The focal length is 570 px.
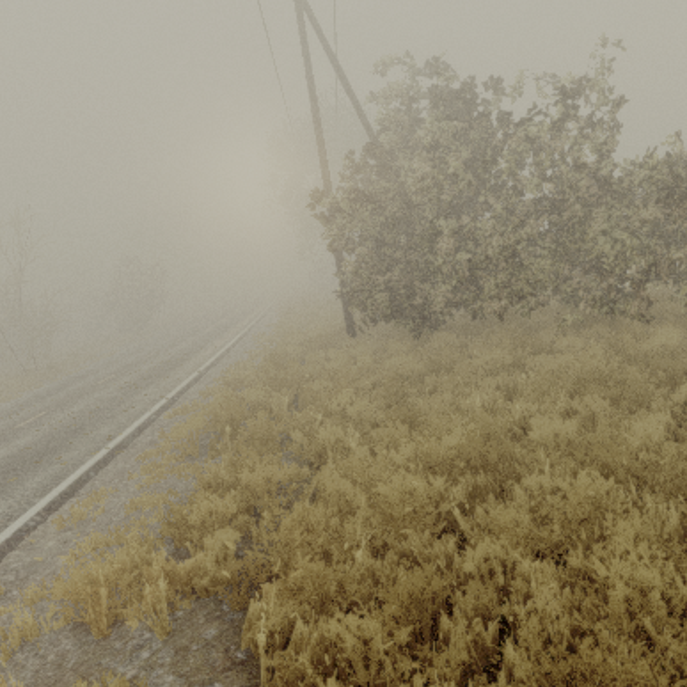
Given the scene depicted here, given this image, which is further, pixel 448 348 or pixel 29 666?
pixel 448 348

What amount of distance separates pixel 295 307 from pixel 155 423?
18.9m

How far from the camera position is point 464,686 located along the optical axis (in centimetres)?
373

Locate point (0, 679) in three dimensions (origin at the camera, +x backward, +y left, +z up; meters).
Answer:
(-4.88, 2.53, -2.49)

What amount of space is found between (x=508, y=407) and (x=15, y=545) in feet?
21.1

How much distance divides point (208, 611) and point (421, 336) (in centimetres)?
952

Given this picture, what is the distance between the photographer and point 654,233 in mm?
10212

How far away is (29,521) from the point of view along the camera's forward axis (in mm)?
8347

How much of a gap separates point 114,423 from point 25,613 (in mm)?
7910

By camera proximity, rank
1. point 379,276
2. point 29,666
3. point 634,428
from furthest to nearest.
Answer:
point 379,276
point 634,428
point 29,666

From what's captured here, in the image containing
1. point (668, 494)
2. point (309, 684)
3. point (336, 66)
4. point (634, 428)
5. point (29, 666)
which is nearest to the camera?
point (309, 684)

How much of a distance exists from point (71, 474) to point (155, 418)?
3.34m

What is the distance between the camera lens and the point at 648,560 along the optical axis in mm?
3641

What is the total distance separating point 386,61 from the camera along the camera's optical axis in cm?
1554

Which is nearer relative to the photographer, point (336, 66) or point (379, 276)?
point (379, 276)

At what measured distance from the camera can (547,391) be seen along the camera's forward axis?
25.6 ft

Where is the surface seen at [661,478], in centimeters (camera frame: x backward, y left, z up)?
(-472, -274, -115)

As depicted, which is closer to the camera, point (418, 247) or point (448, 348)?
point (448, 348)

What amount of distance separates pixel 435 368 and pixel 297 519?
239 inches

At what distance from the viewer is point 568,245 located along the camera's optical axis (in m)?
11.1

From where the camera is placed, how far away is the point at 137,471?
9849 millimetres

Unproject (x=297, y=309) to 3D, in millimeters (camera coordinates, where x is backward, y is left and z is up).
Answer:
(-31408, 2361, 1968)
